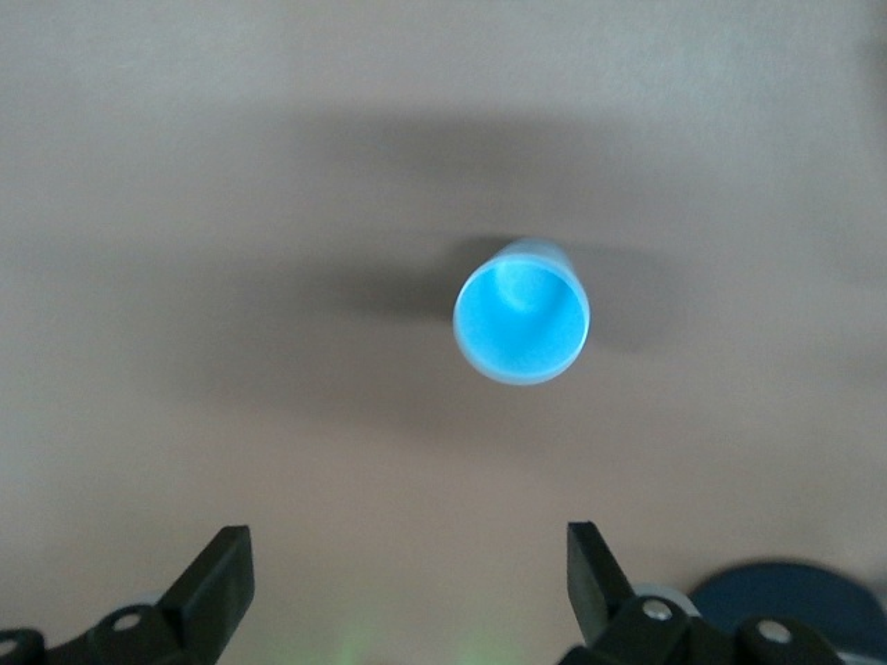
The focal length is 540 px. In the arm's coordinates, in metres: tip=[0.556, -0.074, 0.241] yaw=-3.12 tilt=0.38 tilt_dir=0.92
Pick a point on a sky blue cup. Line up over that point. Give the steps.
Sky blue cup: pixel (521, 315)
Going straight down, the gripper lands at: (510, 283)
Offset right in the picture ≈ 0.010 m
Offset up in the picture ≈ -0.022 m
Picture right, in the arm's axes = (cos(yaw), sin(yaw)) = (cos(-3.12), sin(-3.12)) = (-1.000, -0.022)
Picture up, in the arm's axes = (-sin(yaw), cos(yaw)) = (0.022, -1.000)
Move = offset right × picture right + offset up × picture up = 0.010 × (-1.000, -0.022) + (-0.022) × (0.022, -1.000) = (-0.010, 0.022) m
Goal = tip + move = (0.556, -0.074) + (-0.010, 0.022) = (0.546, -0.052) m
Distance to move = √((-0.010)² + 0.022²) = 0.024 m
Lined up before the move (within 0.02 m)? 0.024 ≥ 0.02, so no
